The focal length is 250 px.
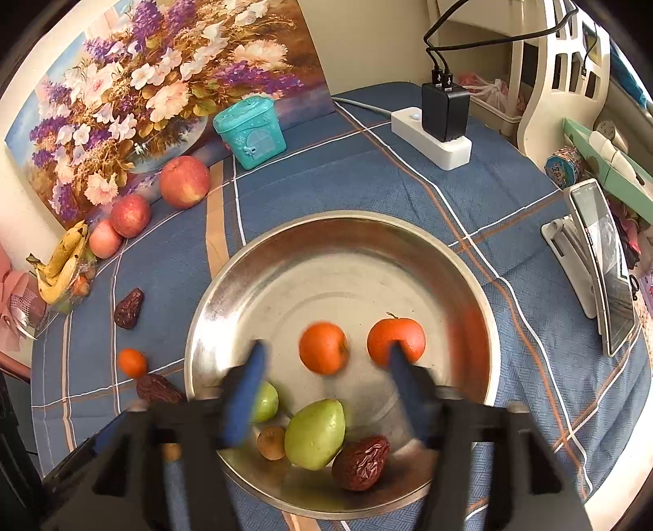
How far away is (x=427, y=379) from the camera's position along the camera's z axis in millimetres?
78

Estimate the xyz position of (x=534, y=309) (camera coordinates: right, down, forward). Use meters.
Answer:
(0.180, 0.025, 0.160)

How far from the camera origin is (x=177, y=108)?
26.9 cm

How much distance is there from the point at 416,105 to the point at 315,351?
0.414m

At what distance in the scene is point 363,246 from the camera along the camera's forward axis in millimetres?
211

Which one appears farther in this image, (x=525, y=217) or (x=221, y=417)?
(x=525, y=217)

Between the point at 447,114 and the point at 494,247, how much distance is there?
0.473 ft

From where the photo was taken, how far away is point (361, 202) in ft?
0.781

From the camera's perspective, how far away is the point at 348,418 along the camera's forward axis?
165mm

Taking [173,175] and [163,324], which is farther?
[173,175]

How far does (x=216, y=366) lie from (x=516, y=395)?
24.6 centimetres

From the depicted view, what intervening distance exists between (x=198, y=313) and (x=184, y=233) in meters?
0.149

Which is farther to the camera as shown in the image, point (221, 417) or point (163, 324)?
point (163, 324)

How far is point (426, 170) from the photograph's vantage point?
0.253m

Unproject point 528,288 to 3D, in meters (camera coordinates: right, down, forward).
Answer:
(0.180, 0.007, 0.169)

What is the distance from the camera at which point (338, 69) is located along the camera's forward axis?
0.355m

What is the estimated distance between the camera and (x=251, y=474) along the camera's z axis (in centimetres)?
13.5

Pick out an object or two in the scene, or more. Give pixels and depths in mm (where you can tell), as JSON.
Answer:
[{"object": "flower painting", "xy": [156, 82]}, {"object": "stand", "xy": [573, 267]}, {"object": "steel bowl", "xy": [469, 286], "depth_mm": 155}, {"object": "teal box", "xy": [249, 132], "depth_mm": 276}, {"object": "small brown fruit", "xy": [272, 442], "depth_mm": 148}, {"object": "dark date", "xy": [361, 462], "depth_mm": 122}]
